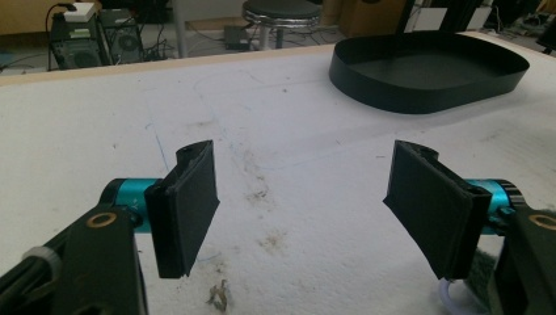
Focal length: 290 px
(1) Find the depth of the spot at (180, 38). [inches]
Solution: 64.7 in
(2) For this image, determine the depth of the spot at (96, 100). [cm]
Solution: 27.7 cm
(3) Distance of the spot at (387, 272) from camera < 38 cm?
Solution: yes
